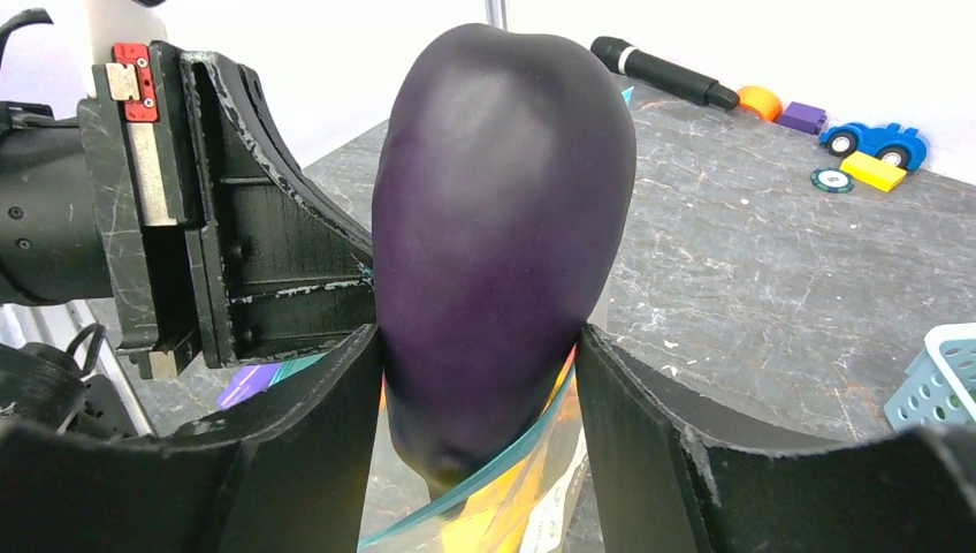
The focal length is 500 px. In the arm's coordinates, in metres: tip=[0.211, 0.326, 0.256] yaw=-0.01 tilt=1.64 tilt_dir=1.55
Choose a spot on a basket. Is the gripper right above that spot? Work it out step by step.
Basket: at (933, 396)
Where the gripper would land: (480, 334)
Gap right in the image: about 0.254 m
Gap up in the image: about 0.063 m (measured parallel to the ground, though from here the point appears below the landing spot)
Image right, in the arm's axes = (cos(yaw), sin(yaw)) = (cos(-0.01), sin(-0.01)) = (1.000, -0.010)
Image up, in the arm's axes = (-sin(yaw), cos(yaw)) = (0.010, 1.000)
Move = gap right * image right + gap up * image up = 0.254 * (1.000, -0.010) + 0.063 * (0.010, 1.000) = (0.255, 0.060) m
Target = tip + move = (0.211, 0.326) + (0.255, 0.060) = (0.466, 0.386) m
Length of the move = sqrt(0.255^2 + 0.060^2) = 0.262 m
Lined up (within 0.02 m)? 0.262 >= 0.02, so no
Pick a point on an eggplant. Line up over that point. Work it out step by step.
Eggplant: at (503, 190)
Where the gripper would land: (480, 334)
Gap right in the image: about 0.012 m
Gap up in the image: about -0.006 m (measured parallel to the ground, though from here the point appears above the landing spot)
Image right, in the arm's axes = (cos(yaw), sin(yaw)) = (cos(-0.01), sin(-0.01)) = (1.000, -0.010)
Image up, in the arm's axes = (-sin(yaw), cos(yaw)) = (0.010, 1.000)
Move = gap right * image right + gap up * image up = 0.012 * (1.000, -0.010) + (-0.006) * (0.010, 1.000) = (0.012, -0.006) m
Target = tip + move = (0.211, 0.326) + (0.012, -0.006) = (0.223, 0.320) m
Length of the move = sqrt(0.012^2 + (-0.006)^2) = 0.013 m
Lined up before moving (within 0.02 m)? 0.013 < 0.02, so yes
